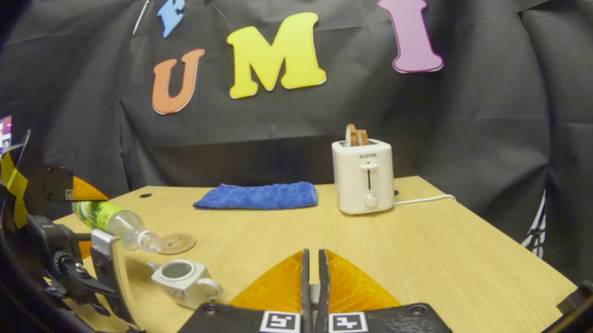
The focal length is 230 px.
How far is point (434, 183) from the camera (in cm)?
65.4
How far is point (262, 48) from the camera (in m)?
0.71
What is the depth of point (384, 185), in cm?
46.1
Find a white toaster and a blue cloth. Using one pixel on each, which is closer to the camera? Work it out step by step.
White toaster: at (361, 162), depth ≈ 45.4 cm
Blue cloth: at (273, 196), depth ≈ 60.8 cm
Depths: 45.4 < 60.8
Closer to the camera: white toaster
